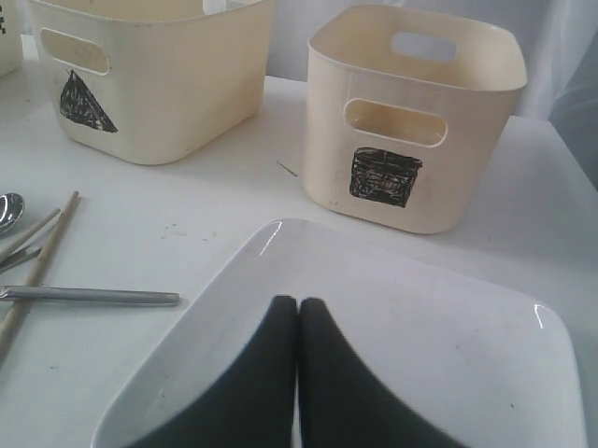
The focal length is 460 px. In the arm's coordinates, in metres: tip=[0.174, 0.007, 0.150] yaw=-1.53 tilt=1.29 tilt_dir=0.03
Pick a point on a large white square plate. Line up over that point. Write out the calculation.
Large white square plate: at (401, 346)
Going straight down, the gripper lands: below the image
Error right in the image ≈ 0.083 m
Error up in the image ≈ 0.119 m
Image right, in the arm's axes = (cos(yaw), sin(yaw)) = (cos(-1.53), sin(-1.53)) = (0.041, -0.999)
Image up, in the arm's axes = (-sin(yaw), cos(yaw)) = (0.999, 0.041)
Move = error right * image right + error up * image up = 0.083 * (0.041, -0.999) + 0.119 * (0.999, 0.041) = (0.122, -0.078) m
New position = tip + move = (0.174, 0.007) + (0.122, -0.078) = (0.296, -0.071) m
Distance to move = sqrt(0.122^2 + (-0.078)^2) = 0.145 m
Lined up before the move (within 0.02 m)? 0.145 >= 0.02, so no
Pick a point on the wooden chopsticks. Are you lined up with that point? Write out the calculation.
Wooden chopsticks: at (36, 270)
Going straight down, the gripper lands: below the image
Error right in the image ≈ -0.181 m
Error up in the image ≈ 0.169 m
Image right, in the arm's axes = (cos(yaw), sin(yaw)) = (cos(-1.53), sin(-1.53)) = (0.041, -0.999)
Image up, in the arm's axes = (-sin(yaw), cos(yaw)) = (0.999, 0.041)
Move = error right * image right + error up * image up = -0.181 * (0.041, -0.999) + 0.169 * (0.999, 0.041) = (0.161, 0.188) m
New position = tip + move = (0.174, 0.007) + (0.161, 0.188) = (0.335, 0.195) m
Distance to move = sqrt(0.161^2 + 0.188^2) = 0.248 m
Lined up (within 0.02 m)? 0.248 >= 0.02, so no
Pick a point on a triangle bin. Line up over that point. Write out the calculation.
Triangle bin: at (158, 75)
Going straight down, the gripper lands: below the image
Error right in the image ≈ -0.121 m
Error up in the image ≈ 0.325 m
Image right, in the arm's axes = (cos(yaw), sin(yaw)) = (cos(-1.53), sin(-1.53)) = (0.041, -0.999)
Image up, in the arm's axes = (-sin(yaw), cos(yaw)) = (0.999, 0.041)
Move = error right * image right + error up * image up = -0.121 * (0.041, -0.999) + 0.325 * (0.999, 0.041) = (0.320, 0.134) m
New position = tip + move = (0.174, 0.007) + (0.320, 0.134) = (0.494, 0.141) m
Distance to move = sqrt(0.320^2 + 0.134^2) = 0.347 m
Lined up before the move (within 0.02 m)? 0.347 >= 0.02, so no
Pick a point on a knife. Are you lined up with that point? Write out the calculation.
Knife: at (93, 297)
Going straight down, the gripper lands: below the image
Error right in the image ≈ -0.131 m
Error up in the image ≈ 0.143 m
Image right, in the arm's axes = (cos(yaw), sin(yaw)) = (cos(-1.53), sin(-1.53)) = (0.041, -0.999)
Image up, in the arm's axes = (-sin(yaw), cos(yaw)) = (0.999, 0.041)
Move = error right * image right + error up * image up = -0.131 * (0.041, -0.999) + 0.143 * (0.999, 0.041) = (0.137, 0.137) m
New position = tip + move = (0.174, 0.007) + (0.137, 0.137) = (0.311, 0.144) m
Distance to move = sqrt(0.137^2 + 0.137^2) = 0.194 m
Lined up (within 0.02 m)? 0.194 >= 0.02, so no
